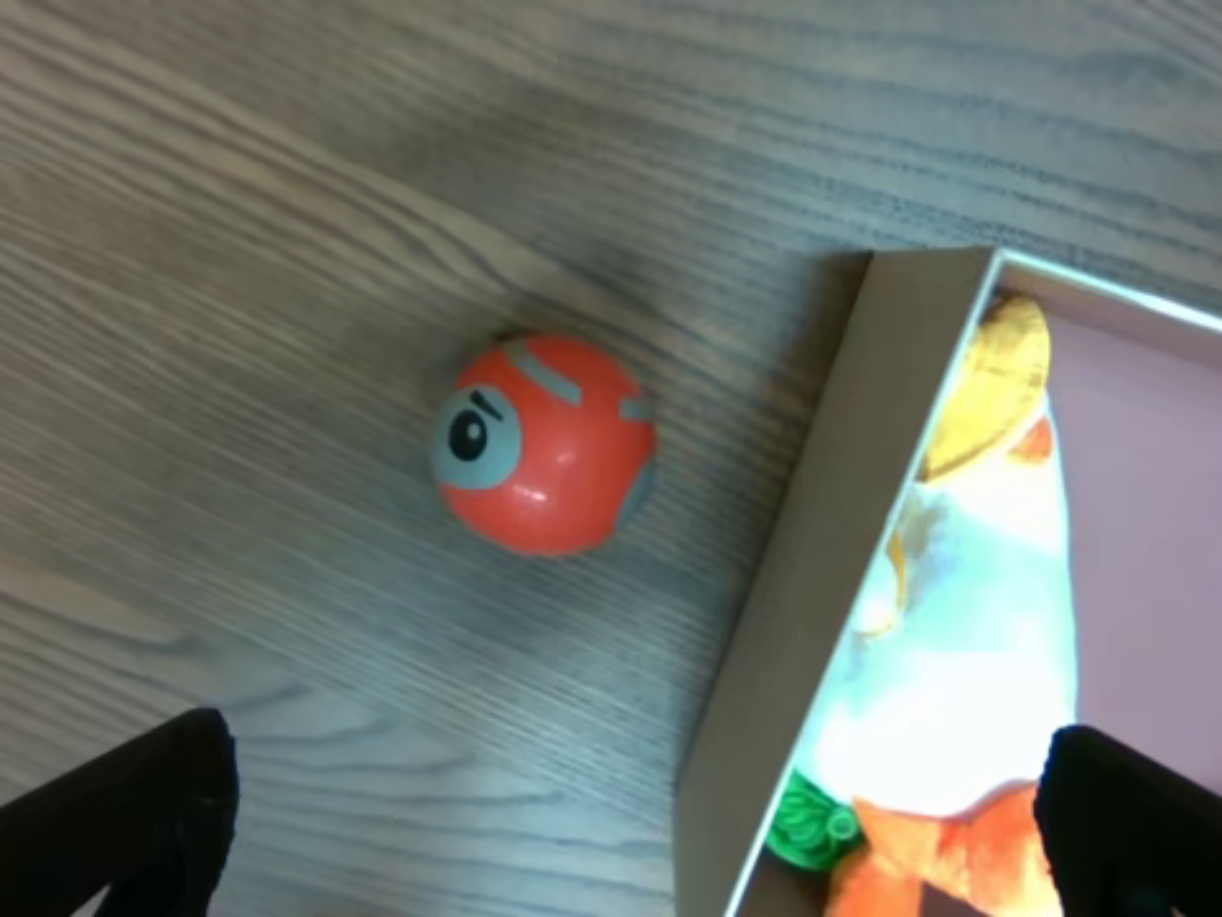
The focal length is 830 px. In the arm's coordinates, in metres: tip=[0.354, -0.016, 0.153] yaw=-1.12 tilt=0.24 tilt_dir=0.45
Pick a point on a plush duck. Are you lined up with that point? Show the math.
Plush duck: pixel (940, 711)
Spot straight below the gripper: (638, 496)
Offset right in the picture ~ 0.072 m
Offset up in the picture ~ -0.045 m
Picture right, in the arm's axes = (cos(yaw), sin(yaw)) = (cos(-1.12), sin(-1.12)) = (0.436, -0.900)
Picture up, in the arm's axes = (-sin(yaw), cos(yaw)) = (0.900, 0.436)
Move = offset right * picture right + offset up * picture up = 0.072 * (0.436, -0.900) + (-0.045) * (0.900, 0.436) = (-0.009, -0.084) m
Target = tip + move = (0.354, -0.016) + (-0.009, -0.084) = (0.345, -0.100) m
Distance to move = sqrt((-0.009)**2 + (-0.084)**2) = 0.084 m
Lined up (within 0.02 m)? 0.084 >= 0.02, so no
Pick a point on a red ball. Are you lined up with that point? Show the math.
Red ball: pixel (546, 434)
Spot straight below the gripper: (638, 496)
Offset right in the picture ~ -0.022 m
Offset up in the picture ~ 0.017 m
Picture right, in the arm's axes = (cos(yaw), sin(yaw)) = (cos(-1.12), sin(-1.12)) = (0.436, -0.900)
Picture up, in the arm's axes = (-sin(yaw), cos(yaw)) = (0.900, 0.436)
Move = offset right * picture right + offset up * picture up = -0.022 * (0.436, -0.900) + 0.017 * (0.900, 0.436) = (0.006, 0.027) m
Target = tip + move = (0.354, -0.016) + (0.006, 0.027) = (0.360, 0.011) m
Distance to move = sqrt(0.006**2 + 0.027**2) = 0.028 m
Lined up (within 0.02 m)? 0.028 >= 0.02, so no
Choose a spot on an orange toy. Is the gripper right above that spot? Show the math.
Orange toy: pixel (976, 857)
Spot straight below the gripper: (638, 496)
Offset right in the picture ~ 0.082 m
Offset up in the picture ~ -0.081 m
Picture right, in the arm's axes = (cos(yaw), sin(yaw)) = (cos(-1.12), sin(-1.12)) = (0.436, -0.900)
Picture up, in the arm's axes = (-sin(yaw), cos(yaw)) = (0.900, 0.436)
Move = offset right * picture right + offset up * picture up = 0.082 * (0.436, -0.900) + (-0.081) * (0.900, 0.436) = (-0.037, -0.109) m
Target = tip + move = (0.354, -0.016) + (-0.037, -0.109) = (0.317, -0.125) m
Distance to move = sqrt((-0.037)**2 + (-0.109)**2) = 0.115 m
Lined up (within 0.02 m)? 0.115 >= 0.02, so no
